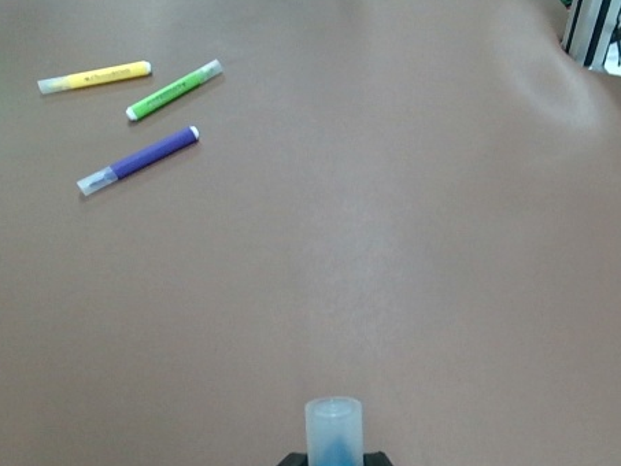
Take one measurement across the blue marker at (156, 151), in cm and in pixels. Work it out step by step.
True span ≈ 13.0 cm
Edges: (81, 188), (198, 131)
Span in pixels = √((198 − 81)² + (188 − 131)²) = 130 px
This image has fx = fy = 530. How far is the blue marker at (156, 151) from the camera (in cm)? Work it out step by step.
Depth = focal length × true span ÷ span in pixels = 530 × 13.0 ÷ 130 = 53.0 cm
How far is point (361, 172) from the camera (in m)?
0.527
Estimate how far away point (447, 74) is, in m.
0.630
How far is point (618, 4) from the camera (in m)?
0.584
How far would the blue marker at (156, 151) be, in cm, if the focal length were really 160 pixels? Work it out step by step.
Depth = focal length × true span ÷ span in pixels = 160 × 13.0 ÷ 130 = 16.0 cm
